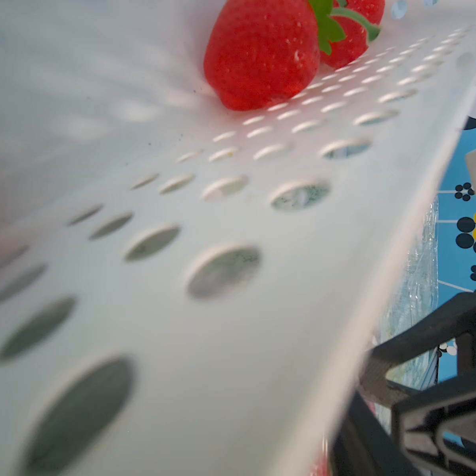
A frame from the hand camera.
What's the approach distance from the fingertips to the white basket at (75, 152) in mm? -> 9 mm
Sideways and up-down adjustment to point the claw at the white basket at (75, 152) in mm? -> 49 mm to the left; 72 mm up
fingertips to the strawberry at (263, 55), full move in tool frame pls
(Unit: mm) -> 2 mm to the right; 95 mm up; 39 mm forward
